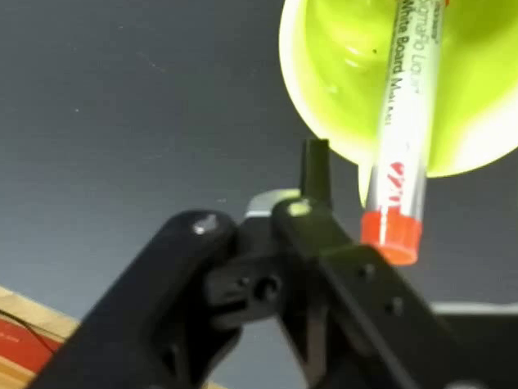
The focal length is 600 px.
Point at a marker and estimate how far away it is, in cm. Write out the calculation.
Location: (410, 87)
Opposite edges: (386, 81), (436, 87)
Span in the image = √((436 − 386)² + (87 − 81)²) = 50 px
True span ≈ 1.5 cm
Distance from the camera = focal length × true span / span in the image = 600 × 1.5 / 50 = 18.0 cm
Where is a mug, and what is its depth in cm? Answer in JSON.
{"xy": [492, 32], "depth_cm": 22.1}
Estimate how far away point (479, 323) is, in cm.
9.3
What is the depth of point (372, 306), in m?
0.09
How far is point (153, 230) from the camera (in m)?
0.32
